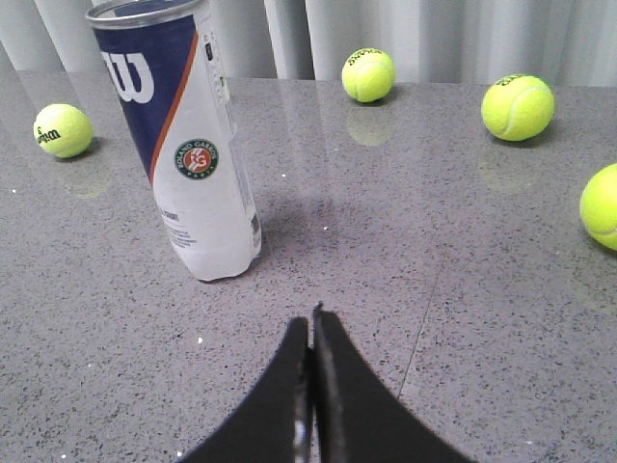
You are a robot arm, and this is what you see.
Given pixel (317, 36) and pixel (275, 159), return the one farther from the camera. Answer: pixel (317, 36)
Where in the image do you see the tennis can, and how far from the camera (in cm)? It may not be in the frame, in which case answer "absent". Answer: (179, 134), 29.6 cm
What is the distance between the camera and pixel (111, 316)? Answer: 37.3 cm
